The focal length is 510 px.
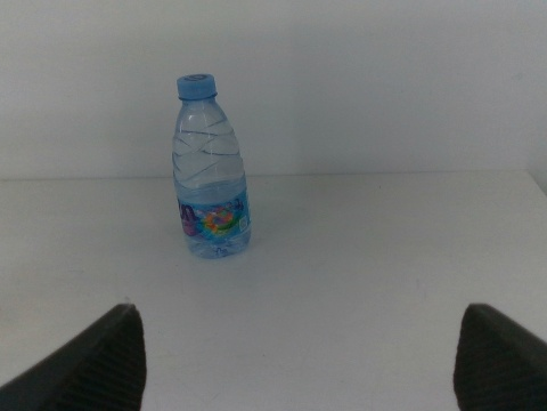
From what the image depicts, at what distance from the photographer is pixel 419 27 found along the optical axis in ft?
1.850

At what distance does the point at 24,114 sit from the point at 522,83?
59.8 cm

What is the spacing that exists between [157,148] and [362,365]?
0.415 m

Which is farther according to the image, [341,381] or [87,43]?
[87,43]

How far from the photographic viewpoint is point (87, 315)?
418 millimetres

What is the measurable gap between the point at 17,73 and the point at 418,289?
1.735ft

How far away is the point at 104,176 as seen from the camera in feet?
2.250

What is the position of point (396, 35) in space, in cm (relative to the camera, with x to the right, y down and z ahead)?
(13.4, -18.6, 57.0)

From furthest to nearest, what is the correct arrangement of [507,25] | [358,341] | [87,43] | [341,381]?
[87,43], [507,25], [358,341], [341,381]

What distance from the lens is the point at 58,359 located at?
0.294 ft

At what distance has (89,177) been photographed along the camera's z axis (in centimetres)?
68.8

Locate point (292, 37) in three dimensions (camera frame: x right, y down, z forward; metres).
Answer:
(0.021, -0.188, 0.579)

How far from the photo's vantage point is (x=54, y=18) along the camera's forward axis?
0.592 meters

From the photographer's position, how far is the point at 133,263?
1.601ft

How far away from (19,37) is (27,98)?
75 mm

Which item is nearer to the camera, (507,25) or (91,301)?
(91,301)

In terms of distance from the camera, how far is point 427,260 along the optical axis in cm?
46.4

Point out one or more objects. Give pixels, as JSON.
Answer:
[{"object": "water bottle", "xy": [213, 171]}]
